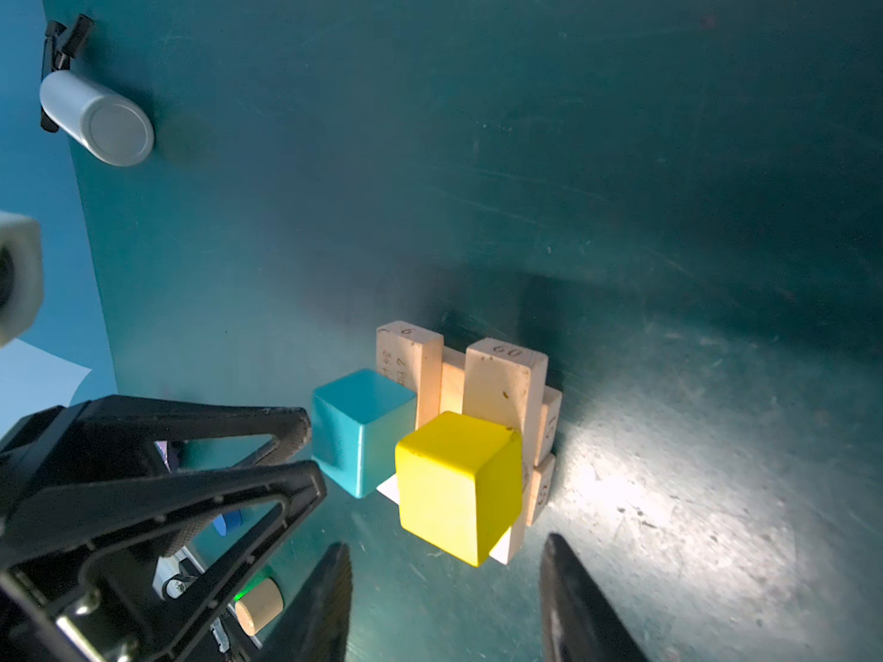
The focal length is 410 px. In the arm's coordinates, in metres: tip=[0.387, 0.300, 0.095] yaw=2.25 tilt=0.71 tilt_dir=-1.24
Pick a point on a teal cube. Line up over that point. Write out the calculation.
Teal cube: pixel (365, 409)
Going straight down, the gripper lands at: (502, 487)
Offset right in the picture ≈ -0.054 m
Offset up in the picture ≈ 0.010 m
Picture right, in the arm's axes = (cos(yaw), sin(yaw)) = (cos(2.25), sin(2.25)) = (-0.628, 0.778)
Picture up, in the arm's axes = (-sin(yaw), cos(yaw)) = (-0.778, -0.628)
Move = offset right * picture right + offset up * picture up = -0.054 * (-0.628, 0.778) + 0.010 * (-0.778, -0.628) = (0.026, -0.048) m
Goal = tip + move = (0.387, 0.300) + (0.026, -0.048) = (0.413, 0.252) m
Distance to move = sqrt(0.026^2 + (-0.048)^2) = 0.055 m
Already lined up (within 0.02 m)? 0.055 >= 0.02, so no
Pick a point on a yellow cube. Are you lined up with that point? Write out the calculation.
Yellow cube: pixel (460, 458)
Going straight down, the gripper lands at: (502, 487)
Offset right in the picture ≈ -0.011 m
Offset up in the picture ≈ 0.009 m
Picture right, in the arm's axes = (cos(yaw), sin(yaw)) = (cos(2.25), sin(2.25)) = (-0.628, 0.778)
Picture up, in the arm's axes = (-sin(yaw), cos(yaw)) = (-0.778, -0.628)
Move = offset right * picture right + offset up * picture up = -0.011 * (-0.628, 0.778) + 0.009 * (-0.778, -0.628) = (0.000, -0.014) m
Goal = tip + move = (0.387, 0.300) + (0.000, -0.014) = (0.387, 0.286) m
Distance to move = sqrt(0.000^2 + (-0.014)^2) = 0.014 m
Lined up (within 0.02 m)? 0.014 < 0.02, so yes
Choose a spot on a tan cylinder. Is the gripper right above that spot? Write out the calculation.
Tan cylinder: pixel (257, 608)
Going straight down, the gripper lands at: (502, 487)
Offset right in the picture ≈ -0.241 m
Offset up in the picture ≈ -0.227 m
Picture right, in the arm's axes = (cos(yaw), sin(yaw)) = (cos(2.25), sin(2.25)) = (-0.628, 0.778)
Picture up, in the arm's axes = (-sin(yaw), cos(yaw)) = (-0.778, -0.628)
Move = offset right * picture right + offset up * picture up = -0.241 * (-0.628, 0.778) + (-0.227) * (-0.778, -0.628) = (0.328, -0.045) m
Goal = tip + move = (0.387, 0.300) + (0.328, -0.045) = (0.715, 0.255) m
Distance to move = sqrt(0.328^2 + (-0.045)^2) = 0.331 m
Lined up (within 0.02 m)? 0.331 >= 0.02, so no
